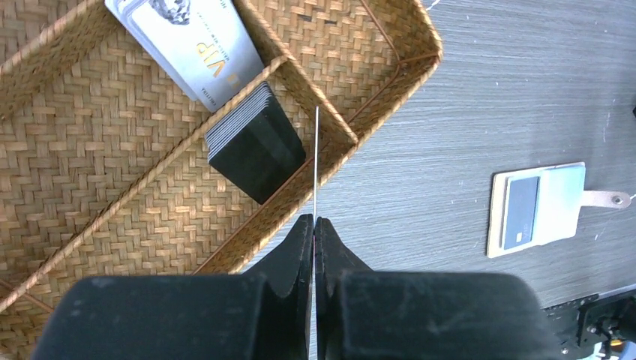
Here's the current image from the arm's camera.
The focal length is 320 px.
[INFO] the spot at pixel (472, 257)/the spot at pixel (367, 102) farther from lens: spot at pixel (472, 257)
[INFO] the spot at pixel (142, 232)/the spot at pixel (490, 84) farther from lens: spot at pixel (490, 84)
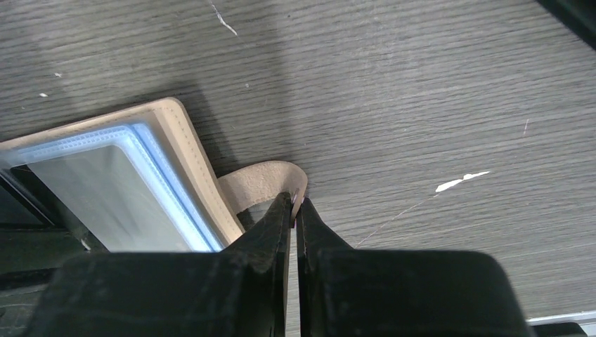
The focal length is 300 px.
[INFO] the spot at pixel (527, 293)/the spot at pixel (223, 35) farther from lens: spot at pixel (527, 293)
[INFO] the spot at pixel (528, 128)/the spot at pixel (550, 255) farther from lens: spot at pixel (550, 255)
